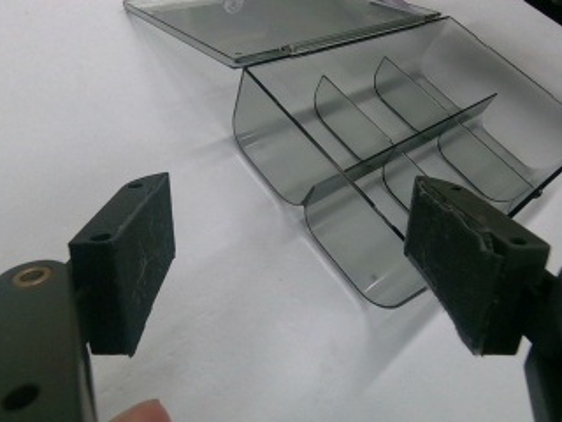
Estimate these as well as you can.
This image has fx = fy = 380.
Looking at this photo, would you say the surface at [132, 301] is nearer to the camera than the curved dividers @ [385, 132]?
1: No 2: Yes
2
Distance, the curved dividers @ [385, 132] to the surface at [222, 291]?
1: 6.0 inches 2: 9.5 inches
1
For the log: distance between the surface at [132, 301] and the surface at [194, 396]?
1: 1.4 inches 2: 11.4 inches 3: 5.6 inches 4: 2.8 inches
4
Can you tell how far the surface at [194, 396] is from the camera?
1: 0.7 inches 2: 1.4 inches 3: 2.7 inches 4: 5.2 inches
4
